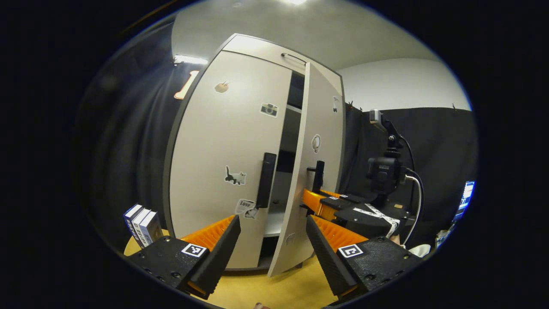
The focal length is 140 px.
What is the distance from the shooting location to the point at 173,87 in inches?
25.61

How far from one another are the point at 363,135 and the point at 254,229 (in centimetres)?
130.6

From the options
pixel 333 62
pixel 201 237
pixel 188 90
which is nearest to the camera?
pixel 201 237

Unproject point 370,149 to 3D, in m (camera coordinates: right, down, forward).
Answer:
(0.881, -0.078, 1.038)

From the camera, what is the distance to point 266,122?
0.34 metres

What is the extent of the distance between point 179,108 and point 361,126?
4.754ft

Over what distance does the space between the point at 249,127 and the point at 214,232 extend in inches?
10.68

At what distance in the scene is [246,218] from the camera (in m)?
0.32

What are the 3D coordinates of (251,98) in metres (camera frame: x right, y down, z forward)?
(-0.059, -0.169, 0.320)

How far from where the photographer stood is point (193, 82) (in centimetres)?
25.0

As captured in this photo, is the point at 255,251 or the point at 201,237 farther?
the point at 255,251

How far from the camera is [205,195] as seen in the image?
0.27 metres

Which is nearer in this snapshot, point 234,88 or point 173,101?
point 234,88

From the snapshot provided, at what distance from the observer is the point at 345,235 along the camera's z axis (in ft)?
0.29

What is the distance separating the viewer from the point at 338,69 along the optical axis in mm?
1551

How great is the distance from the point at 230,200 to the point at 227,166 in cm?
9.3

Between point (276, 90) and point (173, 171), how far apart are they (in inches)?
14.04

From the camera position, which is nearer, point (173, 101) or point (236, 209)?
point (236, 209)

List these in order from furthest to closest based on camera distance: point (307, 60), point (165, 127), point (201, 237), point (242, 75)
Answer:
point (165, 127) > point (307, 60) > point (242, 75) > point (201, 237)

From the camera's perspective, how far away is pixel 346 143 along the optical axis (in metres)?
1.08

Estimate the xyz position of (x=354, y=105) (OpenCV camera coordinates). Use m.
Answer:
(0.936, -0.671, 1.297)

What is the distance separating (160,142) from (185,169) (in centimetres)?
67.5

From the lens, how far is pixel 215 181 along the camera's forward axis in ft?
0.93
